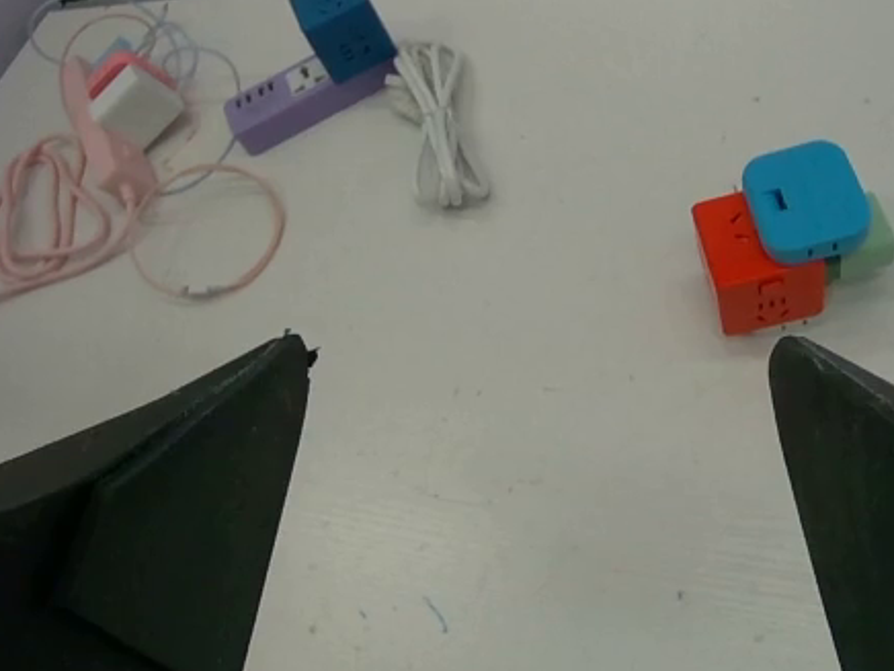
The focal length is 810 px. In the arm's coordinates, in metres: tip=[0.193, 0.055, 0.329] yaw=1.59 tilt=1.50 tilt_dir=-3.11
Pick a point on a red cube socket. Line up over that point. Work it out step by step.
Red cube socket: at (759, 292)
Going straight down, the gripper lands at: (715, 657)
Error right in the image ≈ 0.051 m
Error up in the image ≈ 0.165 m
Image right, in the arm's axes = (cos(yaw), sin(yaw)) = (cos(1.59), sin(1.59)) = (-0.019, 1.000)
Image up, in the arm's axes = (-sin(yaw), cos(yaw)) = (-1.000, -0.019)
Move = error right × image right + error up × image up = 0.051 × (-0.019, 1.000) + 0.165 × (-1.000, -0.019) = (-0.166, 0.048) m
Goal = tip + move = (0.193, 0.055) + (-0.166, 0.048) = (0.027, 0.103) m
Length of the move = √((-0.166)² + 0.048²) = 0.173 m
Lined up already (within 0.02 m)? 0.173 ≥ 0.02, so no
